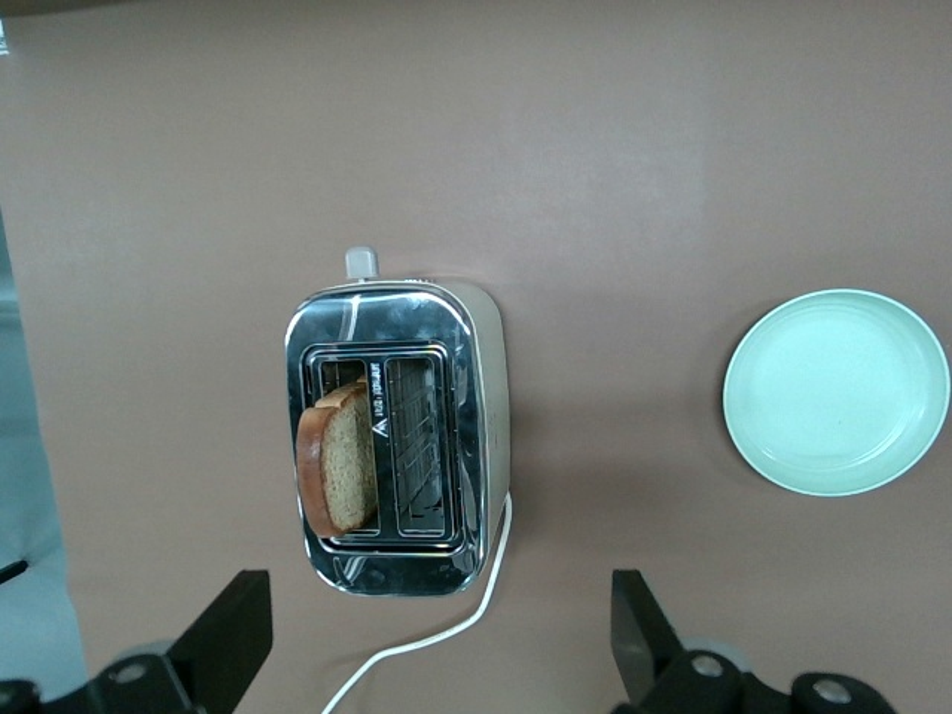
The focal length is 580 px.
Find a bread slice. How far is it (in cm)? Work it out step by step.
Pixel: (335, 439)
Edges: (328, 395), (342, 534)
Span in pixels = √((342 - 328)² + (534 - 395)²) = 140 px
Actual span ≈ 10.2 cm
Distance from the camera = focal length · actual span / span in pixels = 580 · 10.2 / 140 = 42.3 cm
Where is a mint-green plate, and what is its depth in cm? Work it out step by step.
Pixel: (838, 380)
Edges: (817, 294), (856, 492)
Span in pixels = √((856 - 817)² + (492 - 294)²) = 202 px
Actual span ≈ 19.7 cm
Distance from the camera = focal length · actual span / span in pixels = 580 · 19.7 / 202 = 56.6 cm
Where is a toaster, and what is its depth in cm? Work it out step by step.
Pixel: (421, 341)
Edges: (394, 280), (404, 594)
Span in pixels = √((404 - 394)² + (594 - 280)²) = 314 px
Actual span ≈ 24.4 cm
Distance from the camera = focal length · actual span / span in pixels = 580 · 24.4 / 314 = 45.1 cm
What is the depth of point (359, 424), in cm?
45.4
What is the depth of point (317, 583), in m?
0.673
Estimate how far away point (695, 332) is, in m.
0.568
